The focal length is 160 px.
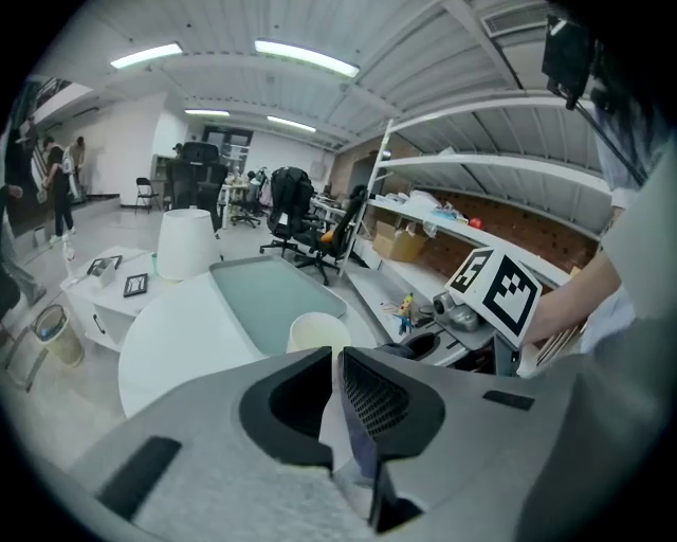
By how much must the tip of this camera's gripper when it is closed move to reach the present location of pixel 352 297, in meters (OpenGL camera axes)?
(0.152, -0.249, -1.577)

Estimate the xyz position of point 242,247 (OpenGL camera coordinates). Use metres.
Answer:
(-1.274, 0.304, -1.954)

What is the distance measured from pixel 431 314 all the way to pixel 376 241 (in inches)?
36.90

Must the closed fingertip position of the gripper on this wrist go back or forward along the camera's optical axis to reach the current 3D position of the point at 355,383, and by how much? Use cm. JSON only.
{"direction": "back", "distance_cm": 2.0}

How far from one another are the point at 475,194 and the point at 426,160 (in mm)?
589

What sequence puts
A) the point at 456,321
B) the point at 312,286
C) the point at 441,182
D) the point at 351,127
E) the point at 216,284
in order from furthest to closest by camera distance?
the point at 351,127, the point at 441,182, the point at 312,286, the point at 216,284, the point at 456,321

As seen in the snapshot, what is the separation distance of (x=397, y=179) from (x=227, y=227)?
2859mm

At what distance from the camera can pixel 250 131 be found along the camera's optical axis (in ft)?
11.28

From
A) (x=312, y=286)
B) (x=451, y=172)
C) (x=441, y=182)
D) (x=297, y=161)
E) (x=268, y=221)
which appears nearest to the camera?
(x=312, y=286)

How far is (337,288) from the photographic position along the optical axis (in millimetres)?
1786

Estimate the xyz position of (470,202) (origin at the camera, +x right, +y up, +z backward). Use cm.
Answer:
(120.5, 61.2, -114.7)

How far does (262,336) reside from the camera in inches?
10.47

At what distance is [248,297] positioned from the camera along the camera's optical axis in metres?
0.34

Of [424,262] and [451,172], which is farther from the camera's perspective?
[424,262]

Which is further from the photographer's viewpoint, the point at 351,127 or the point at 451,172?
the point at 351,127

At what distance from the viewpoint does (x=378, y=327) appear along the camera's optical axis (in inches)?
54.09

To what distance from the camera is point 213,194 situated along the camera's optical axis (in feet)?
3.51

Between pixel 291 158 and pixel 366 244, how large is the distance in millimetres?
4410

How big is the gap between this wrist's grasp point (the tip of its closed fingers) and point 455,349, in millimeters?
98

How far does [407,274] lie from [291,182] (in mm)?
1368

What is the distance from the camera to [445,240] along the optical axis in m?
1.39

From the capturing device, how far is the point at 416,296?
5.508 feet

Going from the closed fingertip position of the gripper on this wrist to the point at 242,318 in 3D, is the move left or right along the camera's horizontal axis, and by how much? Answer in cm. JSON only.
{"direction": "left", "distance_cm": 19.7}

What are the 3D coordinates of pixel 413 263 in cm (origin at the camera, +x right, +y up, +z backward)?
(66.2, 5.9, -132.9)

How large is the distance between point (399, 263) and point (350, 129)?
4.06 metres

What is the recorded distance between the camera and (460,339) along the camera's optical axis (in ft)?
0.39

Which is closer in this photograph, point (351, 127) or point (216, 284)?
point (216, 284)
